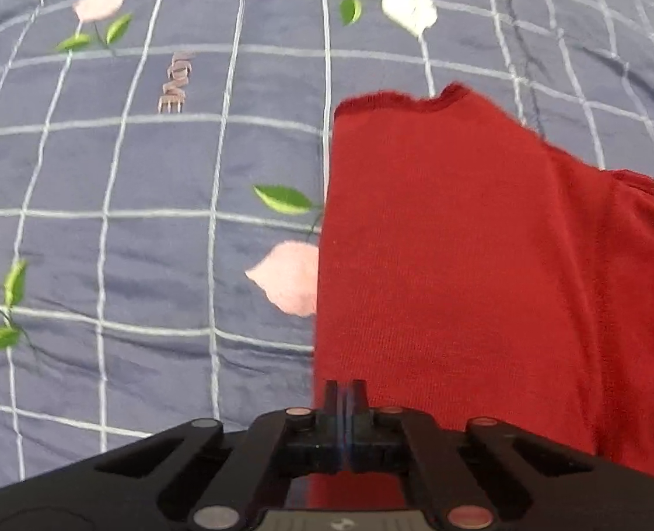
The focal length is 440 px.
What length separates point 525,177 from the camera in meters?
0.223

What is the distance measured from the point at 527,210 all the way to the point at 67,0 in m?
0.417

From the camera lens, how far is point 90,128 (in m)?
0.263

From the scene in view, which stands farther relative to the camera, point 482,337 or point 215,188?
point 215,188

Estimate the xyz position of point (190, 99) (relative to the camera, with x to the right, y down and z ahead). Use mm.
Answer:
(-93, -114, 272)

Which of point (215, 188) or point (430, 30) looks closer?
point (215, 188)

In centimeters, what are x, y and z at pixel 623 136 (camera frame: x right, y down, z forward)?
(23.9, -10.9, 28.3)

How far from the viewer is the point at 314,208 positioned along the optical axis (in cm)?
25.2

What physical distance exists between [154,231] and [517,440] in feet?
0.742

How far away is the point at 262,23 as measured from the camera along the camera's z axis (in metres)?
0.293

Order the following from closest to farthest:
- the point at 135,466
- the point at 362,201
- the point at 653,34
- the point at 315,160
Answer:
the point at 135,466
the point at 362,201
the point at 315,160
the point at 653,34

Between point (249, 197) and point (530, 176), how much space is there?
0.162 m

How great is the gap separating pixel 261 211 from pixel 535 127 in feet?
0.672

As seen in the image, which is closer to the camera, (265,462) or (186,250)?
(265,462)

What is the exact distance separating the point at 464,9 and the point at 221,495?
366 millimetres

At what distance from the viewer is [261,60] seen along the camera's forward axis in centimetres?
28.4

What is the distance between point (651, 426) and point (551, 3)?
35.7cm

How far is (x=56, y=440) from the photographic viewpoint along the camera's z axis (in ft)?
0.701

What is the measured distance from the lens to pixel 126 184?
0.253m

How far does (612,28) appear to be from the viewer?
0.307m

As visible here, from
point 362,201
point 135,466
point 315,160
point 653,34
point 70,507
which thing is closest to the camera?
point 70,507

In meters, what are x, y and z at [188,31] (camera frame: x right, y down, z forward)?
(-0.107, -0.181, 0.288)

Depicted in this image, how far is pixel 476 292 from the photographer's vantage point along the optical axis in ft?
0.681
